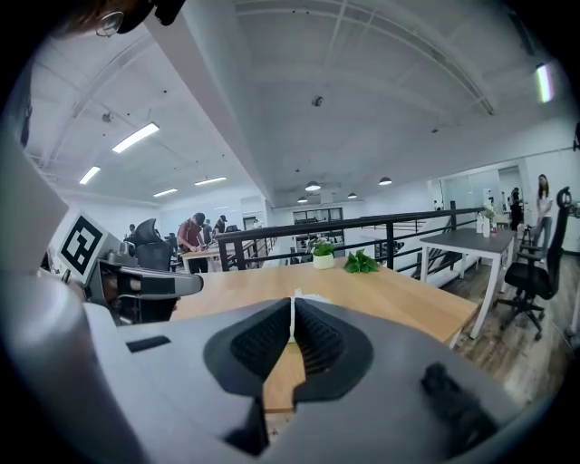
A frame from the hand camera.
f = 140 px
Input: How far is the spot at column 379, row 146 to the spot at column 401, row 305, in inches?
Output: 201 inches
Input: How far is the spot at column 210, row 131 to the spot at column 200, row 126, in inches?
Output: 13 inches
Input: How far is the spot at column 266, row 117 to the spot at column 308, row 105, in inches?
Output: 38 inches
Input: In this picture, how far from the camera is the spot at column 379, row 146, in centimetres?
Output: 361 centimetres
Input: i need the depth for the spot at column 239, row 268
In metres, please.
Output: 1.10 metres
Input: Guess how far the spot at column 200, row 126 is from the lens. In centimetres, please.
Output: 246 centimetres
